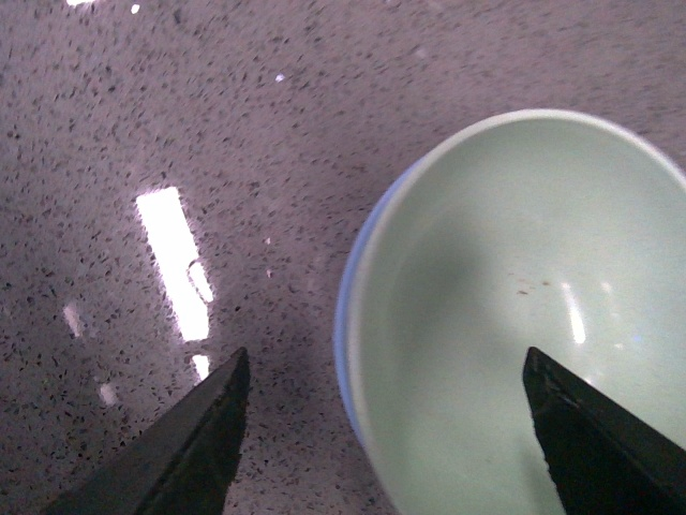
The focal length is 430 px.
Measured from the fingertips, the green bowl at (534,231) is 10 centimetres away.
